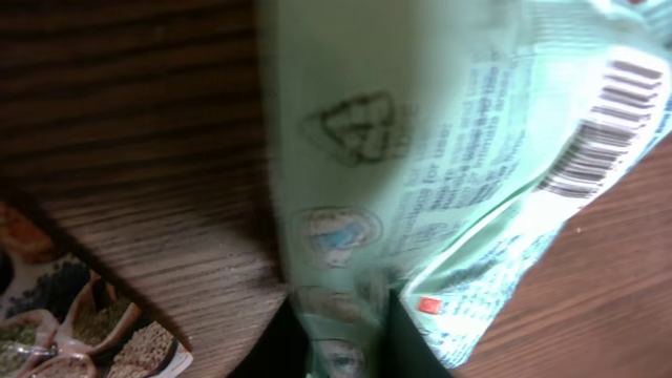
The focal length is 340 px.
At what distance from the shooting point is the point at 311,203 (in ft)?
0.269

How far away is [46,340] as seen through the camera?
0.231 feet

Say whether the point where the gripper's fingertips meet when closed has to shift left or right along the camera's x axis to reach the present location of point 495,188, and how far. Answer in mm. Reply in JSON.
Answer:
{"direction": "right", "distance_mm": 43}

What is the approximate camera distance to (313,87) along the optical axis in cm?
6.9

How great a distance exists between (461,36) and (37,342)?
0.106 meters

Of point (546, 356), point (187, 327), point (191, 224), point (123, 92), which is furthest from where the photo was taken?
point (546, 356)

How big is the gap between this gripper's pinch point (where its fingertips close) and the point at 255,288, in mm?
26

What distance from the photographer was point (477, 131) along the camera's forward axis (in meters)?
0.079

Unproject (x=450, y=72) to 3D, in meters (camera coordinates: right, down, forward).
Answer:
(0.024, -0.024, 0.071)

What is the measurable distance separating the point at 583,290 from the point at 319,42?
168mm

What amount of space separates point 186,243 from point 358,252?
4.4 cm

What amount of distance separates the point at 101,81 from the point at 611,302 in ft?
0.747

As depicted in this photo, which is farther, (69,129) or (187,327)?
(187,327)

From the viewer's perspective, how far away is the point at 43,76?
60 millimetres

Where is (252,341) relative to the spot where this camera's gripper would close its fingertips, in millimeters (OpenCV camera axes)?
(-29, 20, 24)

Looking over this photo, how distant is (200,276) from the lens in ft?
0.314

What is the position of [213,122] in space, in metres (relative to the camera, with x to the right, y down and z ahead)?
(-0.026, -0.014, 0.072)

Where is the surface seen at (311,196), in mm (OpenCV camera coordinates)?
(-6, 2, 81)

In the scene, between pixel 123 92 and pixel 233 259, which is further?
pixel 233 259

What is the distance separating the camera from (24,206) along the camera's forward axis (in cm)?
7.2

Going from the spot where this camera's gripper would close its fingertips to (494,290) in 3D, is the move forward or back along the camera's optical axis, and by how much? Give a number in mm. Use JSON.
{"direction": "forward", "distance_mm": 23}

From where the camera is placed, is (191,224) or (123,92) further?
(191,224)

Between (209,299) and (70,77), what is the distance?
0.223 feet

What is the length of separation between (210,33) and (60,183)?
1.78 inches

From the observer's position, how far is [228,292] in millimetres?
102

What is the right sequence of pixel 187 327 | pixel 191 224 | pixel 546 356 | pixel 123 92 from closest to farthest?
pixel 123 92 → pixel 191 224 → pixel 187 327 → pixel 546 356

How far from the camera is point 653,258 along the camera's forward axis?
15.6cm
